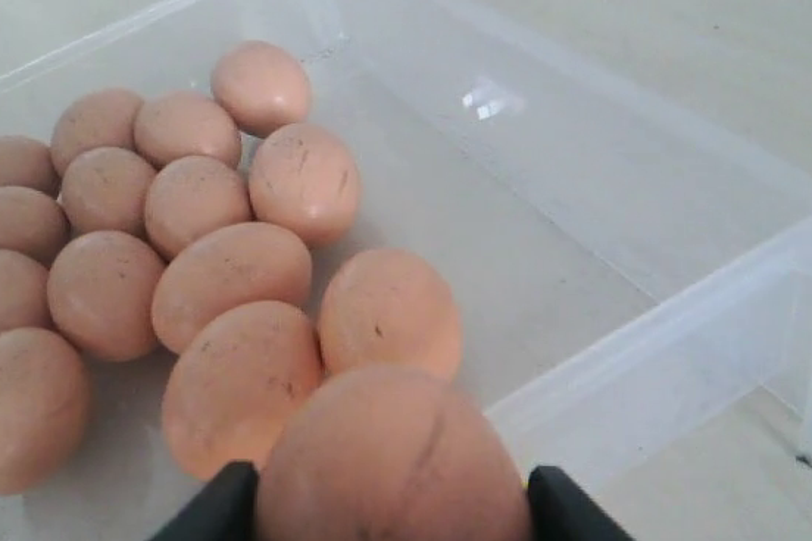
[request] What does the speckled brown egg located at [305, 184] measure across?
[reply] I'd estimate 0.044 m.
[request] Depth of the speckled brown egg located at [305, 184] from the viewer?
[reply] 0.263 m from the camera.
